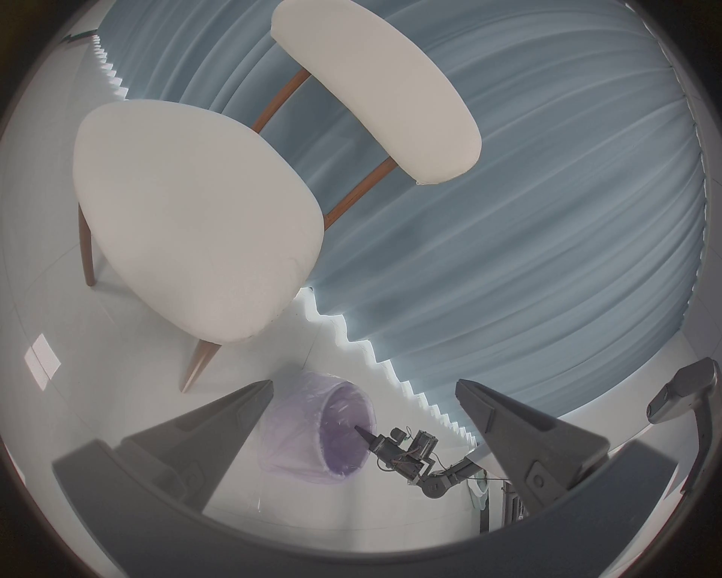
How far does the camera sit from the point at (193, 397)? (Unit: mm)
about 380 mm

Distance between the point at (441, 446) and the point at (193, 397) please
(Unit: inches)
about 57.3 in

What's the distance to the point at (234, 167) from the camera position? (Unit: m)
about 0.229 m

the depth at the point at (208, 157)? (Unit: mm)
about 195 mm

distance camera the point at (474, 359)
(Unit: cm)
about 85.3 cm

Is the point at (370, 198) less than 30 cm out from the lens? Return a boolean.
false

